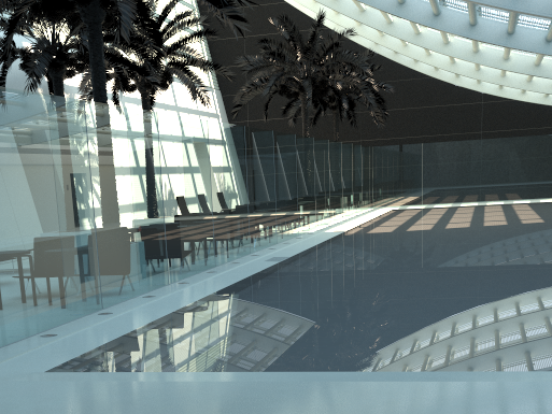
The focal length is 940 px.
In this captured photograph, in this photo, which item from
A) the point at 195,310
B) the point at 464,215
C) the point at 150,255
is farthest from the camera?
the point at 464,215

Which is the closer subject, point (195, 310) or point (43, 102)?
point (43, 102)

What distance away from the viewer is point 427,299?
40.1 ft

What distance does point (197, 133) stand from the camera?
17291mm

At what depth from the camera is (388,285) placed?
14.0 meters

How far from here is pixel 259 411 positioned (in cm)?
641

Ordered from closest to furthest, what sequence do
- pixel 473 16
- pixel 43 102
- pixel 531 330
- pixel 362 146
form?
pixel 531 330 < pixel 43 102 < pixel 473 16 < pixel 362 146

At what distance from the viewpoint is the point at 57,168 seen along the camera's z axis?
11.5 meters

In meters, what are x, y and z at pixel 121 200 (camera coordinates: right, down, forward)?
(-2.16, -0.09, 13.43)

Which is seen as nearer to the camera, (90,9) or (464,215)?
(90,9)

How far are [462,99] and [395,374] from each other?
38085 mm

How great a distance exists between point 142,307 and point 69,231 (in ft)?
5.45

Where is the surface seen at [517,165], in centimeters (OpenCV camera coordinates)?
(1030, -161, 4291)

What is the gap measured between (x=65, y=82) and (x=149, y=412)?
23473 millimetres

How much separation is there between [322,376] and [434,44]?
25805 millimetres

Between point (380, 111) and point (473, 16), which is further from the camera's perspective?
point (380, 111)

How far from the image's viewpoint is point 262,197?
22106 millimetres

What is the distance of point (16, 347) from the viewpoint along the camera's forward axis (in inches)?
380

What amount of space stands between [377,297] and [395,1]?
15183 mm

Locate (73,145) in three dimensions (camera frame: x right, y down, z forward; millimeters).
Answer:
(-2499, -742, 11978)

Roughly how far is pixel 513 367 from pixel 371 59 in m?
38.4

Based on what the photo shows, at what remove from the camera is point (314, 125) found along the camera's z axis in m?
44.9

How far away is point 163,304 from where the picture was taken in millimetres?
12921
